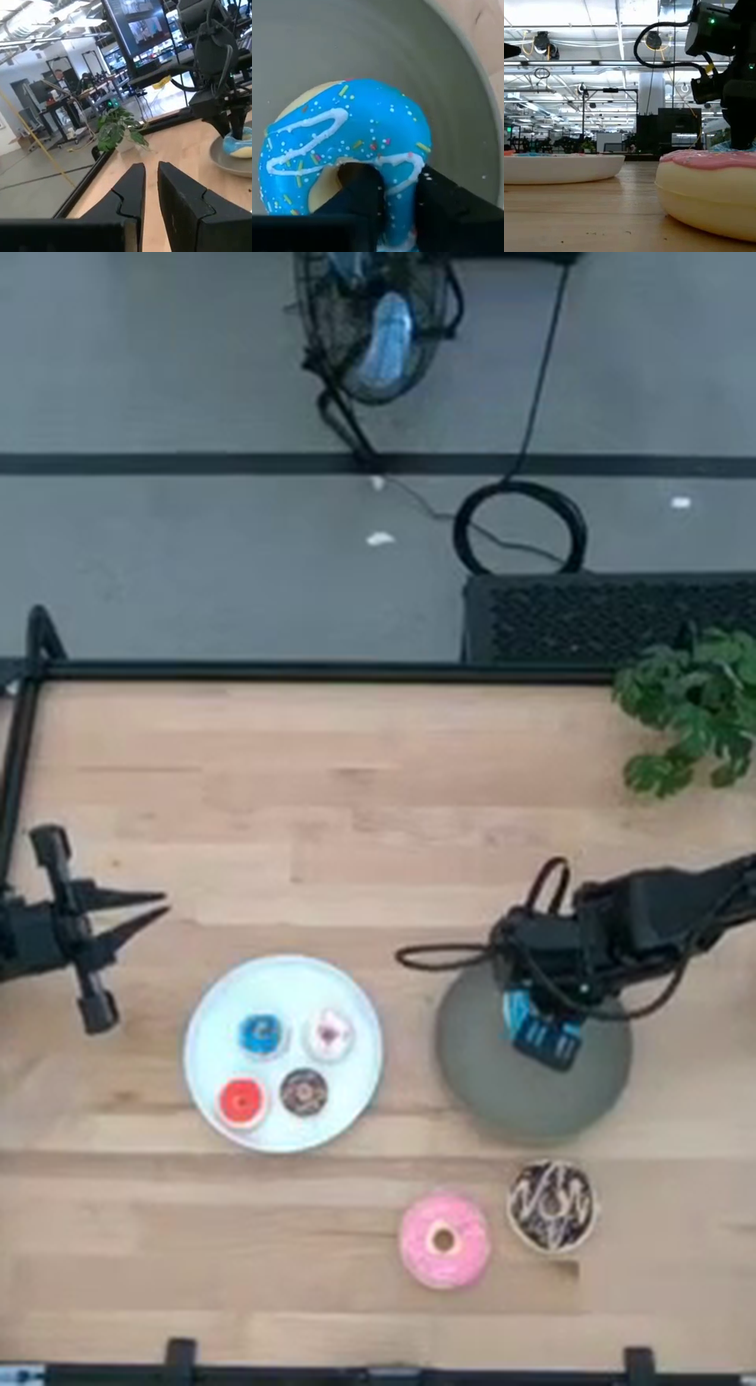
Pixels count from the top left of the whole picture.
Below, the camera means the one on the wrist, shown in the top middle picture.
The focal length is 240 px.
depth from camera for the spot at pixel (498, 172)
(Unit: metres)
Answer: 0.127 m
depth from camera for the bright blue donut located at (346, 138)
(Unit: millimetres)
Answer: 83 mm
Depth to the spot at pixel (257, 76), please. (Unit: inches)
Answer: 4.6 in
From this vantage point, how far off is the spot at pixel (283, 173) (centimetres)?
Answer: 8.8 cm
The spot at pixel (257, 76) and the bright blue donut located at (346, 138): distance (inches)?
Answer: 2.6 in
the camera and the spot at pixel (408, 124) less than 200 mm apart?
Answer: Yes
